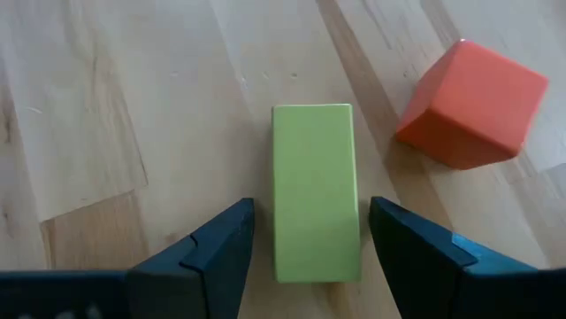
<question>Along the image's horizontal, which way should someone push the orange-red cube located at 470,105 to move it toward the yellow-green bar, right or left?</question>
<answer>left</answer>
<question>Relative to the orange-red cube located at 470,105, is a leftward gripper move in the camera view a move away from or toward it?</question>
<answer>away from</answer>
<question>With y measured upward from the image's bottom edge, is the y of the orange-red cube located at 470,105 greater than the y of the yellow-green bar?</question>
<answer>yes</answer>
